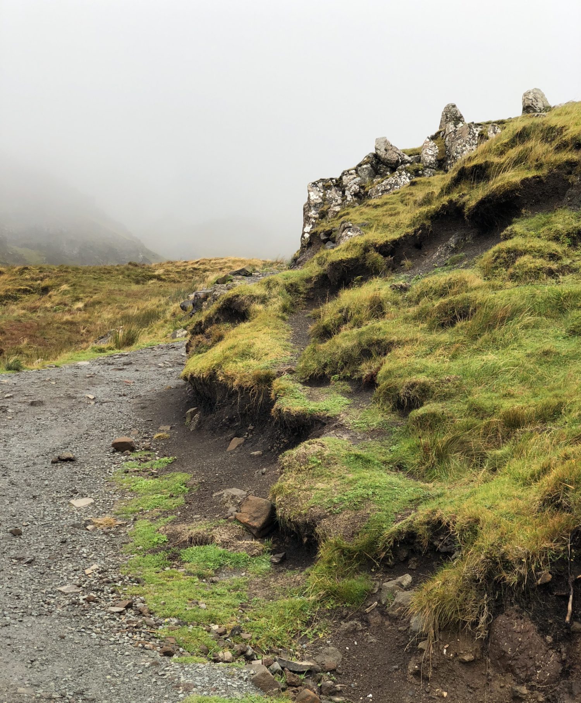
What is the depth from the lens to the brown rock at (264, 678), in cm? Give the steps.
Opposite edges: (254, 665), (277, 692)
True size parallel to the image plane ≈ 32.4 cm
Apparent size = √((277 − 254)² + (692 − 665)²) = 35 px
Focal length ≈ 510 px
Distance = focal length × true size / apparent size = 510 × 32.4 / 35 = 472.1 cm
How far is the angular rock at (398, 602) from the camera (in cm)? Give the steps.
Opposite edges: (406, 590), (393, 616)
True size parallel to the image plane ≈ 30.5 cm
Apparent size = √((406 − 393)² + (616 − 590)²) = 29 px
Distance = focal length × true size / apparent size = 510 × 30.5 / 29 = 536.4 cm
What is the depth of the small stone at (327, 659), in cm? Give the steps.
Opposite edges: (319, 666), (338, 650)
True size parallel to the image plane ≈ 24.9 cm
Apparent size = √((338 − 319)² + (666 − 650)²) = 25 px
Distance = focal length × true size / apparent size = 510 × 24.9 / 25 = 508.0 cm
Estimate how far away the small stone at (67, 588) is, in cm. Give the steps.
Opposite edges: (57, 590), (81, 588)
True size parallel to the image plane ≈ 31.1 cm
Apparent size = √((81 − 57)² + (590 − 588)²) = 24 px
Distance = focal length × true size / apparent size = 510 × 31.1 / 24 = 660.9 cm
